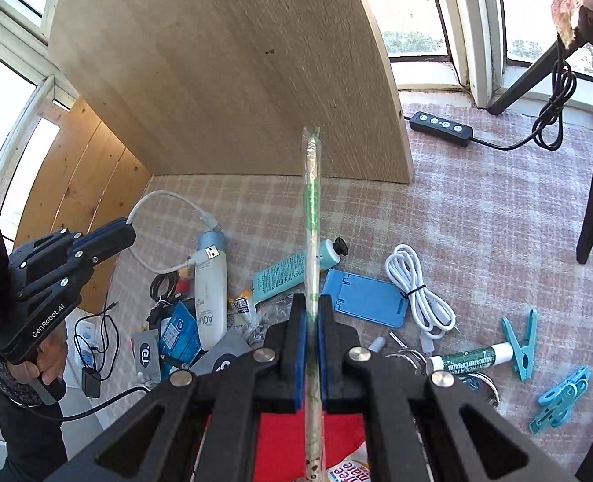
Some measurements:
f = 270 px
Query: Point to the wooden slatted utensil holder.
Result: no wooden slatted utensil holder in this image
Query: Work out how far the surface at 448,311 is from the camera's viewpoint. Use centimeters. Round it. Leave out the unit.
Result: 18
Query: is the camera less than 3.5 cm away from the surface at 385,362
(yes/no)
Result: no
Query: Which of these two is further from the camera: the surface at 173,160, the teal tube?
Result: surface at 173,160
